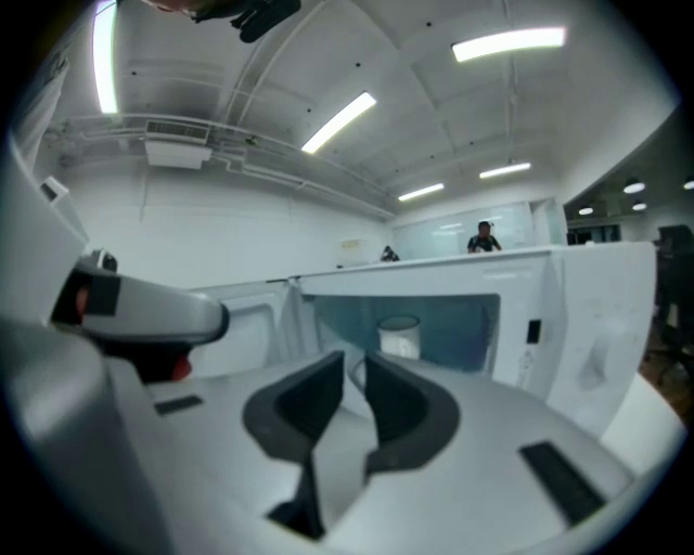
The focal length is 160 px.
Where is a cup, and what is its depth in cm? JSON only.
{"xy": [400, 337], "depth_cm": 21.2}
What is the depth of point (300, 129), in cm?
224.6
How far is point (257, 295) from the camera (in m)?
0.21
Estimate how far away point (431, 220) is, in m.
4.57
